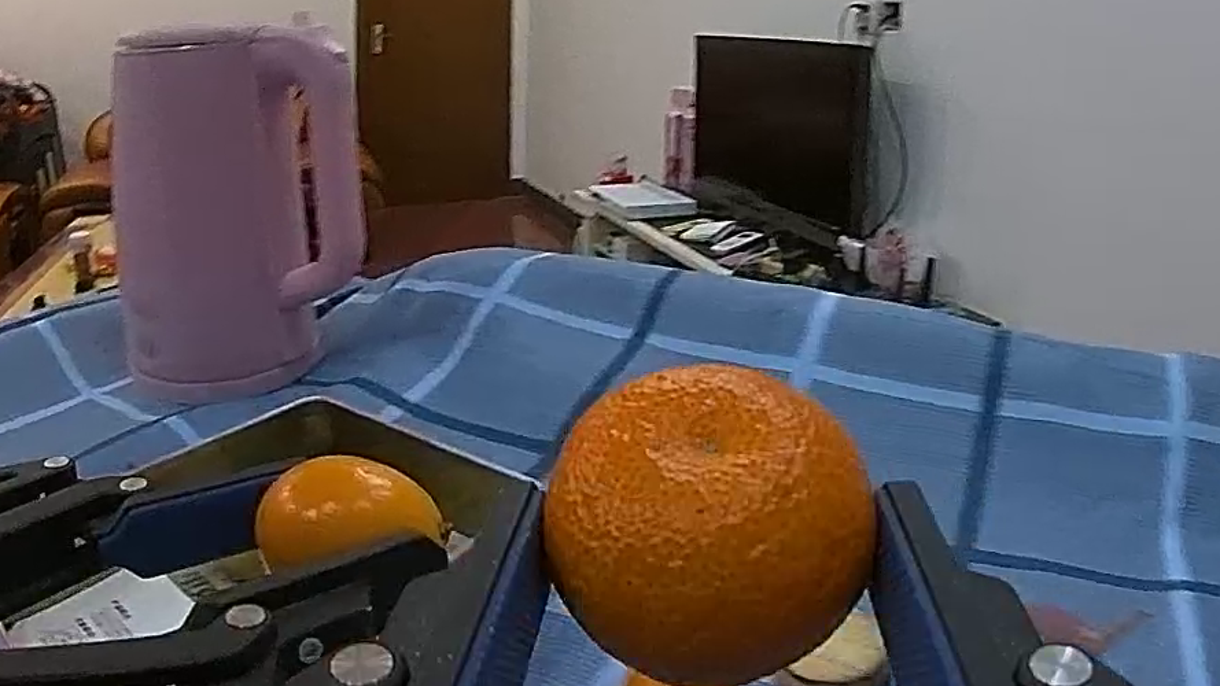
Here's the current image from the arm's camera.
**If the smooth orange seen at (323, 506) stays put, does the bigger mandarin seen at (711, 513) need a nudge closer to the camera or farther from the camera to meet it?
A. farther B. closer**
A.

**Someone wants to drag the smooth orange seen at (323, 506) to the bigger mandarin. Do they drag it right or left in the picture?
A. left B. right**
B.

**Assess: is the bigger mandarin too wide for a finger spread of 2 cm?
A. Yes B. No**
A.

